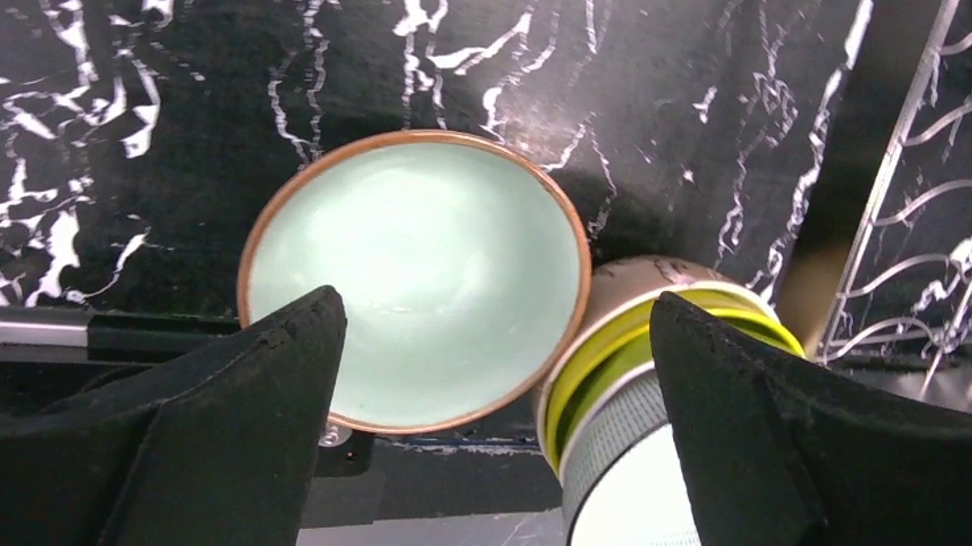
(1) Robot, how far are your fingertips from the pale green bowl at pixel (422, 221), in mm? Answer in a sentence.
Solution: The gap from the gripper tips to the pale green bowl at pixel (422, 221) is around 99 mm.
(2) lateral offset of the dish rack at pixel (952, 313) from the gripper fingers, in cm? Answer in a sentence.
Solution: Relative to the jaws, the side-to-side position of the dish rack at pixel (952, 313) is 30 cm to the right.
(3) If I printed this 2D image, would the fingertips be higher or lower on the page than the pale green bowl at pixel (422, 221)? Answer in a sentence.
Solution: The fingertips are lower in the 2D image.
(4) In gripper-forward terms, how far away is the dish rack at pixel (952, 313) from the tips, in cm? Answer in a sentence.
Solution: The axial distance from the jaws to the dish rack at pixel (952, 313) is 12 cm.
